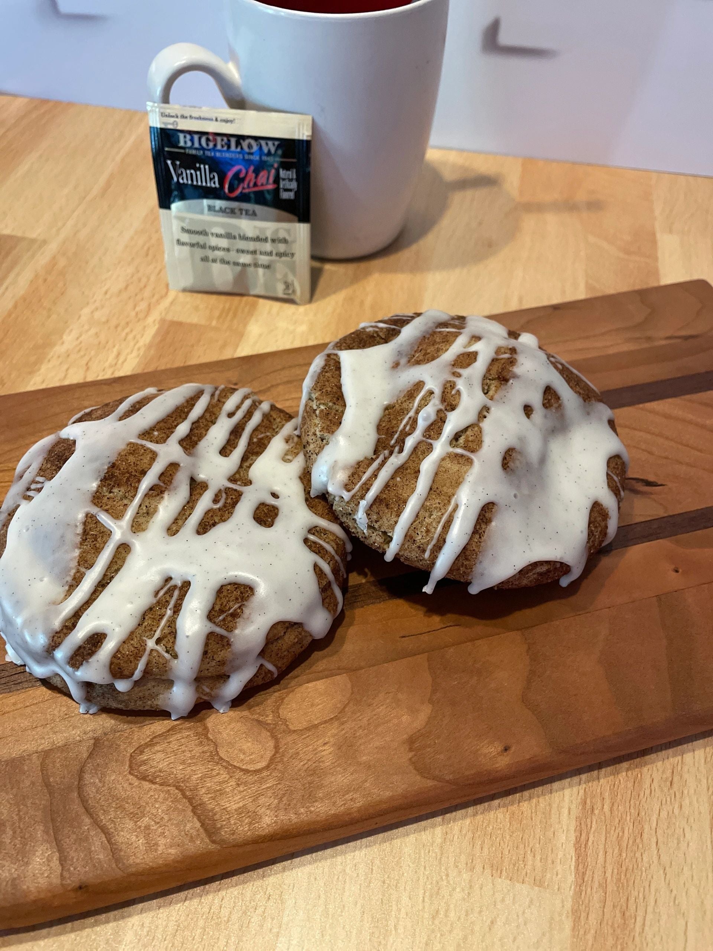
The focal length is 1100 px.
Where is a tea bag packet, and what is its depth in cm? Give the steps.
Pixel: (235, 200)
Edge pixels: (204, 109), (265, 295)
Span in the image = sqrt((265 - 204)**2 + (295 - 109)**2) = 196 px
Actual span ~ 8.1 cm
Distance = focal length * actual span / span in the image = 1100 * 8.1 / 196 = 45.5 cm
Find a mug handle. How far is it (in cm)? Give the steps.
Pixel: (189, 64)
Edge pixels: (149, 68), (240, 78)
Span in the image = sqrt((240 - 149)**2 + (78 - 68)**2) = 92 px
Actual span ~ 3.6 cm
Distance = focal length * actual span / span in the image = 1100 * 3.6 / 92 = 43.0 cm
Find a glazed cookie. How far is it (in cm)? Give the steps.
Pixel: (463, 450)
Edge pixels: (309, 376), (617, 521)
Span in the image = sqrt((617 - 309)**2 + (521 - 376)**2) = 340 px
Actual span ~ 11.6 cm
Distance = focal length * actual span / span in the image = 1100 * 11.6 / 340 = 37.5 cm
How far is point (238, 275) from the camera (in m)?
0.49
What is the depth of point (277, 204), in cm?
45.9
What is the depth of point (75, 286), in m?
0.51
